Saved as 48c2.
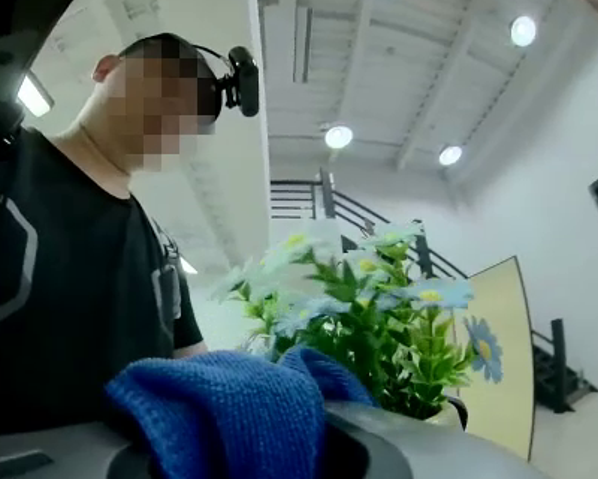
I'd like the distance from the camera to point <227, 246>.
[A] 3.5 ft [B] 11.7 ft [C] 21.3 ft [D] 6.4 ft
[B] 11.7 ft
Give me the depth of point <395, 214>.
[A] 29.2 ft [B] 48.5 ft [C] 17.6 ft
[C] 17.6 ft
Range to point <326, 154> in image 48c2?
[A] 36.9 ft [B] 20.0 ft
[B] 20.0 ft
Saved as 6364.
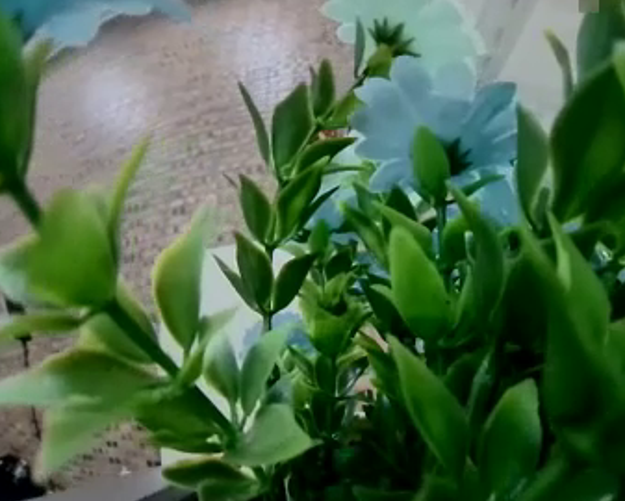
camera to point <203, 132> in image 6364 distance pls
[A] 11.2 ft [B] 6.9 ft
[B] 6.9 ft
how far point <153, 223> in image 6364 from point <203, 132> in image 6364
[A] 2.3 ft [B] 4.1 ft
[A] 2.3 ft
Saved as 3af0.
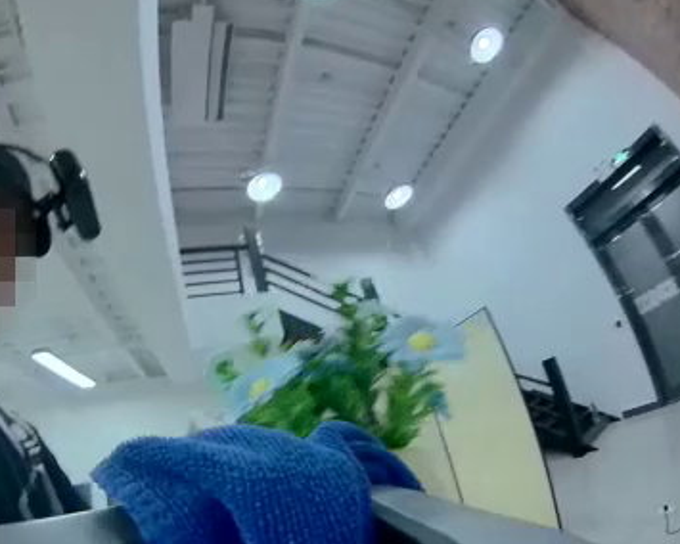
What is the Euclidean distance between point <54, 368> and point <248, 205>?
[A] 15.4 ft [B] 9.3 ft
[A] 15.4 ft
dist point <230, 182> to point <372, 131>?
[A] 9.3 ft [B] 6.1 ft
[A] 9.3 ft
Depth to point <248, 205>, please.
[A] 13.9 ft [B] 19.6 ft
[B] 19.6 ft
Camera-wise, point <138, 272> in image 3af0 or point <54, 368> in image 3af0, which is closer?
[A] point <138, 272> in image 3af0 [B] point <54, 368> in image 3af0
[A] point <138, 272> in image 3af0
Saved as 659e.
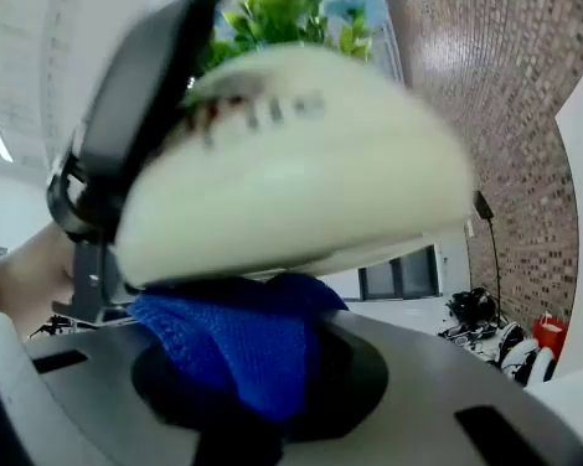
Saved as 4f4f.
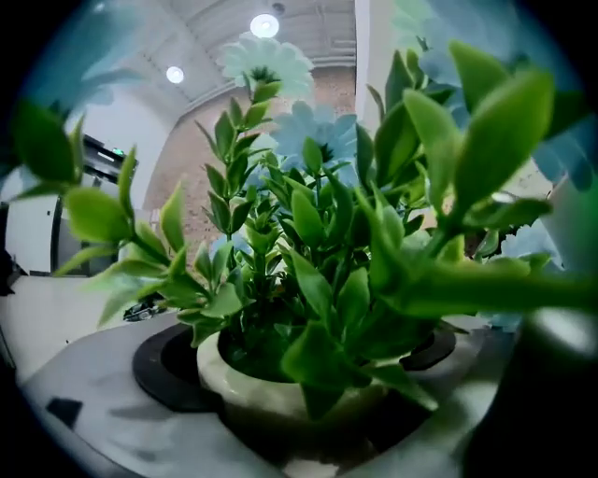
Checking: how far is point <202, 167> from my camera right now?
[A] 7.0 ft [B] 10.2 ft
[A] 7.0 ft
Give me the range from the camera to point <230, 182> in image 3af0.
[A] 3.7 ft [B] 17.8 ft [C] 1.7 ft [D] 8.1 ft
[B] 17.8 ft
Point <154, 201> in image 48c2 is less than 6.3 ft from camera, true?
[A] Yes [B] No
[B] No
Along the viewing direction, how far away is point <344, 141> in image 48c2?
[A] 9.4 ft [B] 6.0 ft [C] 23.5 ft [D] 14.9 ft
[D] 14.9 ft
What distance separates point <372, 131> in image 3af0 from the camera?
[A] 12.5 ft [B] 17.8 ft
[B] 17.8 ft
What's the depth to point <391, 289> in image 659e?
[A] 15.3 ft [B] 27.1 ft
[A] 15.3 ft
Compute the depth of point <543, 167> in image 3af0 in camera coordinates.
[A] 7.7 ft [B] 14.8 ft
[B] 14.8 ft
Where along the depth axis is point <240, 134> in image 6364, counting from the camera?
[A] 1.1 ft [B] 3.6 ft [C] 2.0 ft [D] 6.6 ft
[D] 6.6 ft
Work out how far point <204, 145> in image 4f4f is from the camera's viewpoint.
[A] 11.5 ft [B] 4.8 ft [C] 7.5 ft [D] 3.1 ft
[C] 7.5 ft
